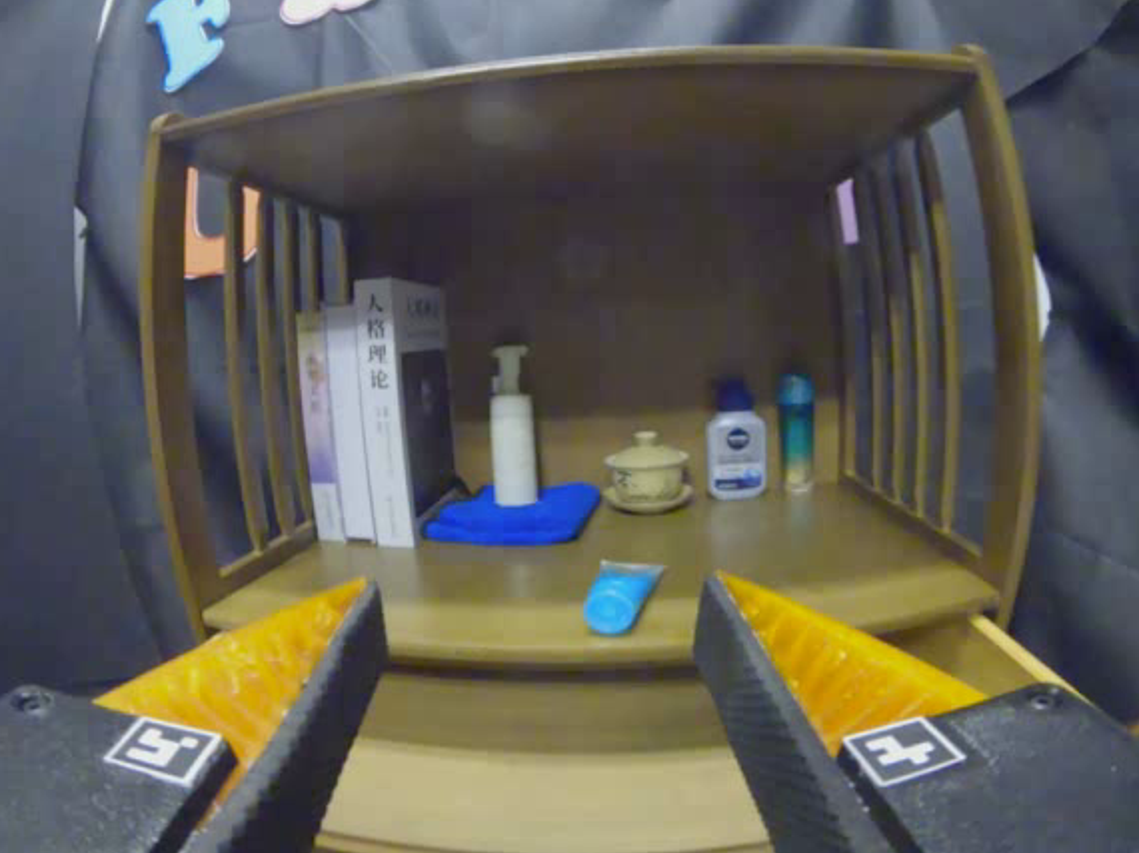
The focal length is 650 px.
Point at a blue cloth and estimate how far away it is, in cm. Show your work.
Position in the image: (478, 522)
Endpoints: (427, 522), (595, 510)
Size in the image = √((595 − 427)² + (522 − 510)²) = 168 px
Real size ≈ 15.5 cm
Depth = focal length × real size / size in the image = 650 × 15.5 / 168 = 60.0 cm
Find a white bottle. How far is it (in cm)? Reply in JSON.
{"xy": [736, 438], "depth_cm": 61.8}
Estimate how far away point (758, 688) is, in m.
0.10
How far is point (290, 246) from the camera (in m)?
0.56
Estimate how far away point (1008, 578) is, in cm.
29.2
